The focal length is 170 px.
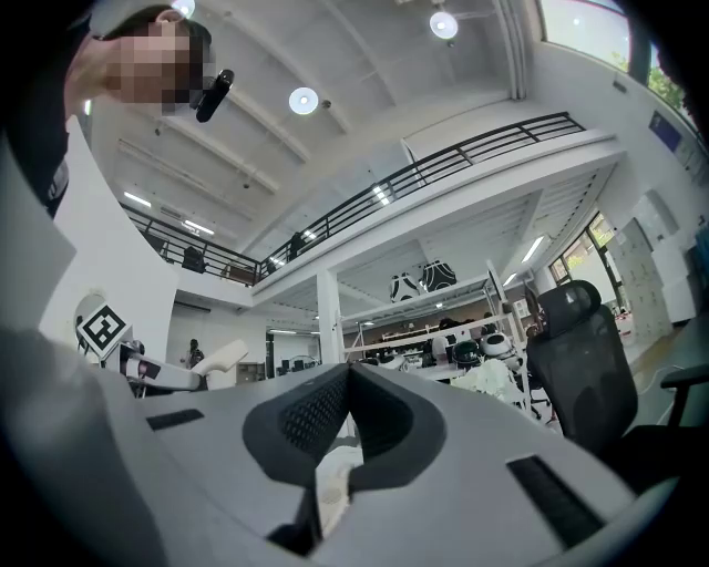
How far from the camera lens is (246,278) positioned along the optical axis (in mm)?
3886

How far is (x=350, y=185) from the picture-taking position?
16.870ft

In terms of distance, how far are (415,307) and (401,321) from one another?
495.6 cm

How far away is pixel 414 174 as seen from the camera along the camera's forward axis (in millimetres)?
2243

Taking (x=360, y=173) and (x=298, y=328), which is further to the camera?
(x=298, y=328)

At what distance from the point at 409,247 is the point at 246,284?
12.734 ft

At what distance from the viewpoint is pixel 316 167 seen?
401.1 cm

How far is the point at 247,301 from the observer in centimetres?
360.5

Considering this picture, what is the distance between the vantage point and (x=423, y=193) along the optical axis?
5.879 feet

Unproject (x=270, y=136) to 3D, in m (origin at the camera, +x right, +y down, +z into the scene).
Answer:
(-2.242, -4.000, 3.496)

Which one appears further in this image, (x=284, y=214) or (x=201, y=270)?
(x=284, y=214)

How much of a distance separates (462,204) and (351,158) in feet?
9.430

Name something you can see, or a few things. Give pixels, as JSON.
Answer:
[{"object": "handset", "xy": [218, 358]}]

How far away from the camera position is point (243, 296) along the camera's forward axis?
3559mm

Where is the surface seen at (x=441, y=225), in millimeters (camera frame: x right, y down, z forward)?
(1081, -672, 1821)

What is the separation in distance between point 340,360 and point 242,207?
610.8 centimetres

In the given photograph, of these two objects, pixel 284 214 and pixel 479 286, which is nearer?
pixel 479 286

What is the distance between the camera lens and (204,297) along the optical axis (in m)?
2.898
